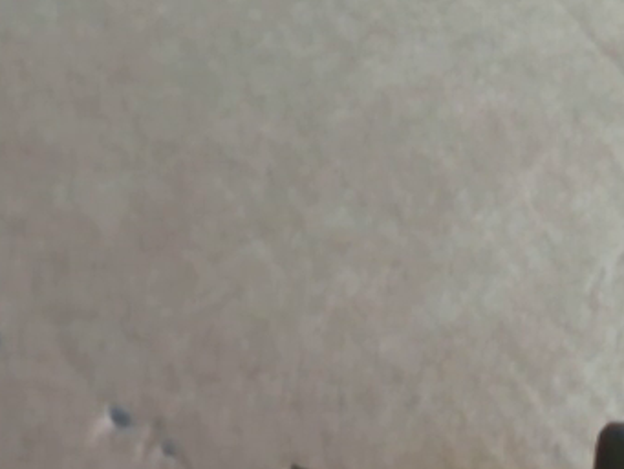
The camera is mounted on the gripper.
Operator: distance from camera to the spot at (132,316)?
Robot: 131 millimetres.
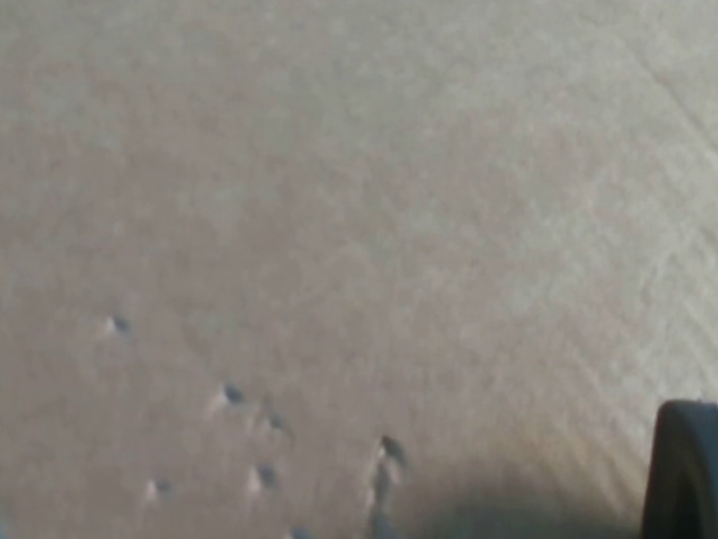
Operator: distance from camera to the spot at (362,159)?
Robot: 146 millimetres.
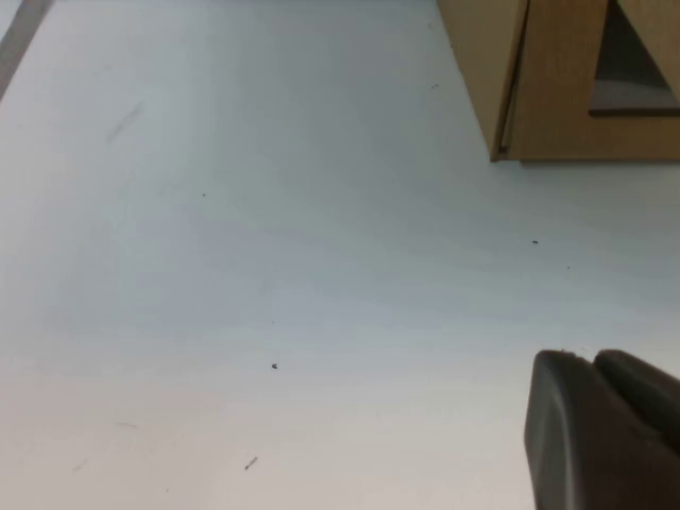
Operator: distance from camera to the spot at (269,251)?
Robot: 357 millimetres.
